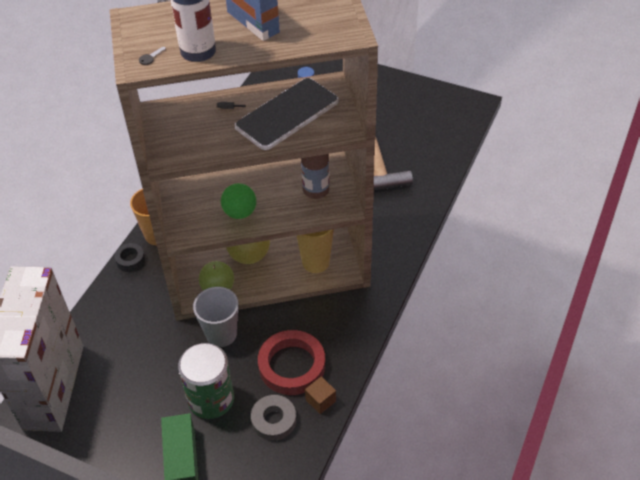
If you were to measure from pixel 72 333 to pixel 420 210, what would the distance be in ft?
2.178

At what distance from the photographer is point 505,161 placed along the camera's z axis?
2.965 metres

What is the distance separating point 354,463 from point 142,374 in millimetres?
964

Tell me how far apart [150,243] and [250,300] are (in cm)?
23.6

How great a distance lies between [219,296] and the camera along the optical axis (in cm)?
149.5

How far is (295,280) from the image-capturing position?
1580 millimetres

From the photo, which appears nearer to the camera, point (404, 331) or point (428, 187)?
point (428, 187)

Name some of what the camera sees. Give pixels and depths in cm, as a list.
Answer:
- phone (286, 113): 134.2 cm

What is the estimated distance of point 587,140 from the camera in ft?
9.904

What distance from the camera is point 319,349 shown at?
1.474 m

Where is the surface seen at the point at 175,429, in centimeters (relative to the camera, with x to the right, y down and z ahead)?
(-21.7, 28.5, 136.2)

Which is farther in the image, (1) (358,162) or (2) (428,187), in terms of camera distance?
(2) (428,187)

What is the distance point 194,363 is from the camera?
4.468ft

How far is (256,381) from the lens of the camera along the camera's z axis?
1466 mm

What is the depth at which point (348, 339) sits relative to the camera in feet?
4.968

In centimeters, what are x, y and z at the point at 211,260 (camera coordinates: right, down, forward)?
(-19.3, 3.6, 161.3)

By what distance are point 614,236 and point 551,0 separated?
3.918ft

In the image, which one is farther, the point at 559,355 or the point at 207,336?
the point at 207,336
